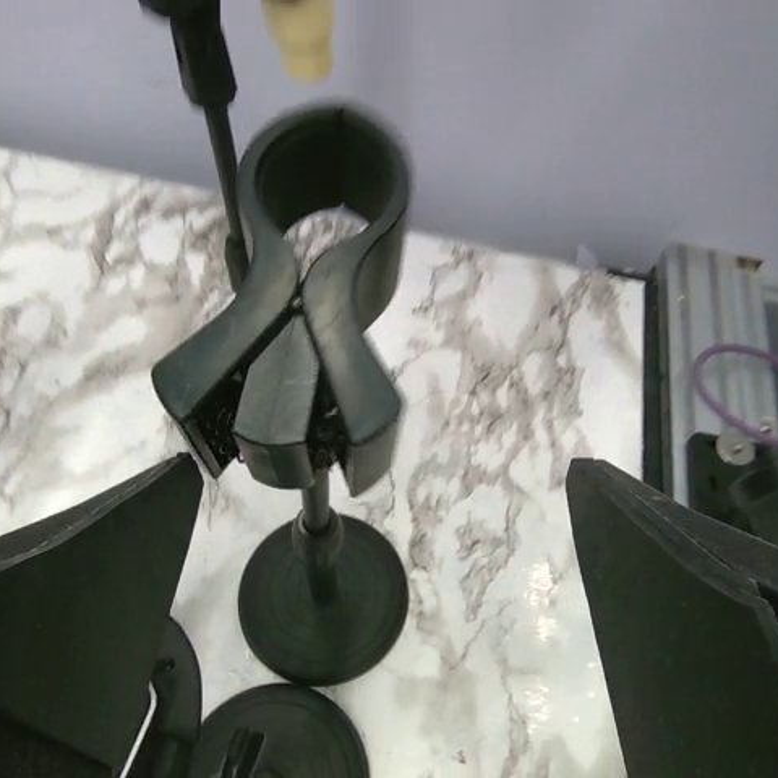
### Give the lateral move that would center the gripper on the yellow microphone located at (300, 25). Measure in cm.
Left 4.4 cm

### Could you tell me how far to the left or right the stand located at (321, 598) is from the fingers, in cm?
Left 5.2 cm

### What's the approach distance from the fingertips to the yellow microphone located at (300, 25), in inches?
About 8.8 in

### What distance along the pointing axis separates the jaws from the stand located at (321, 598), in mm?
About 78 mm

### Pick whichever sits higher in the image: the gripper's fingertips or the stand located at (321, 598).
The gripper's fingertips

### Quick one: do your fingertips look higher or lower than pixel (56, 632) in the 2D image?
Higher

